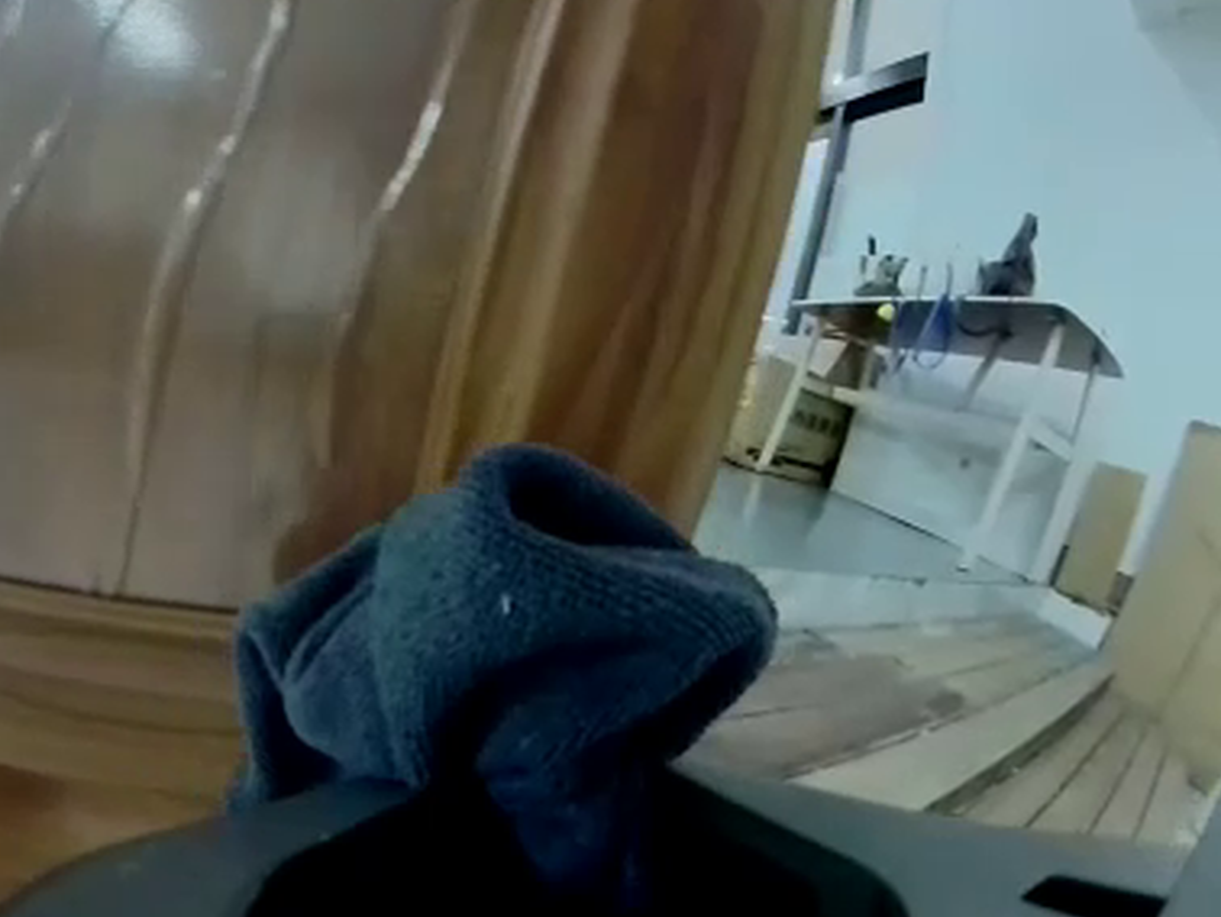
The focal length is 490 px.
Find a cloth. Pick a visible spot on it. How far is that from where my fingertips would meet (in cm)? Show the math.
Where the fingertips would meet: at (595, 737), depth ≈ 11.0 cm
Cloth: at (521, 637), depth ≈ 6.7 cm
Ahead = object depth − fingertip depth = 6.7 − 11.0 = -4.3 cm
Right of the fingertips ≈ -1.4 cm
Down from the fingertips ≈ -3.6 cm
Straight-line distance = √(ahead² + right² + down²) = √((-4.3)² + (-1.4)² + (-3.6)²) = 5.8 cm
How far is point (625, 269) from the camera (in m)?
0.082
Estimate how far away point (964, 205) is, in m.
1.663
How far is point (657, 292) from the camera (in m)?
0.085
